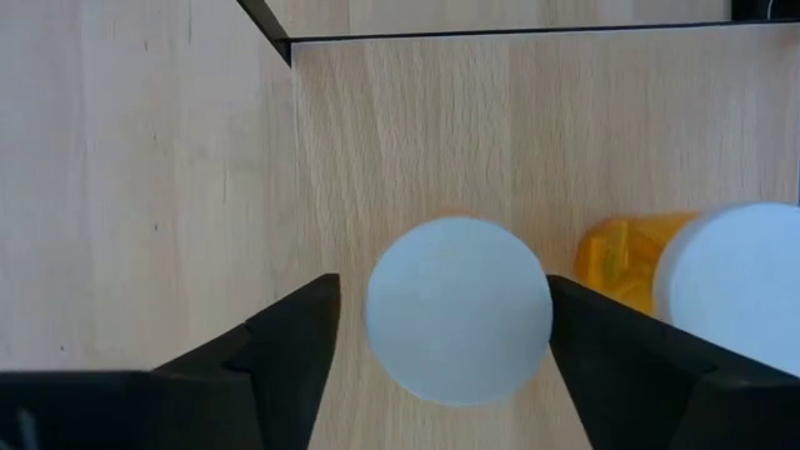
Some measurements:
> Left/right offset of the white cap located at (x=459, y=310) with respect to the end effector?
Best guess: 0.2 cm right.
